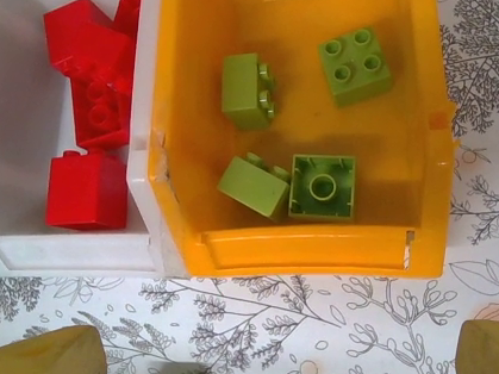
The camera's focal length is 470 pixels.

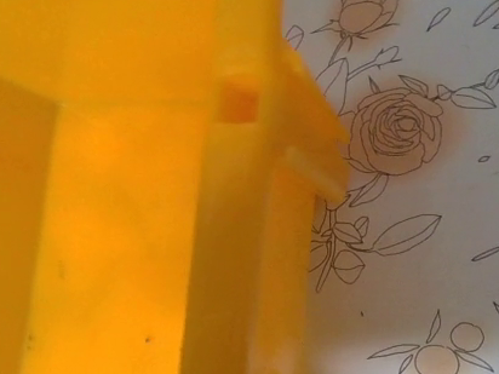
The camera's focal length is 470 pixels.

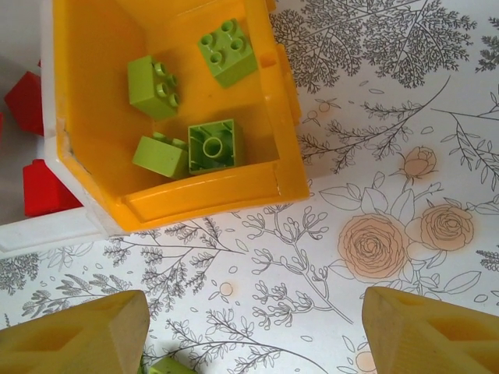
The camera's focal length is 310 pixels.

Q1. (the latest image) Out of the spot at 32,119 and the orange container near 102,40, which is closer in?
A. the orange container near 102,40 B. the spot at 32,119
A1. A. the orange container near 102,40

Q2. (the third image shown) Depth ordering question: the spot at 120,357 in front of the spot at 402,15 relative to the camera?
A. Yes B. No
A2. A. Yes

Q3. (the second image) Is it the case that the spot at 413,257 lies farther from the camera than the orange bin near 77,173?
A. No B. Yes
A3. A. No

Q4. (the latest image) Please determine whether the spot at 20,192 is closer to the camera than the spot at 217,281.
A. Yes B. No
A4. B. No

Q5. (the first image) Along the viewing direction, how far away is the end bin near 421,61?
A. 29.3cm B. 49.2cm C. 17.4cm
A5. C. 17.4cm

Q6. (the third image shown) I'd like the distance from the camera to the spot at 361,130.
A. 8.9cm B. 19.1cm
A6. B. 19.1cm

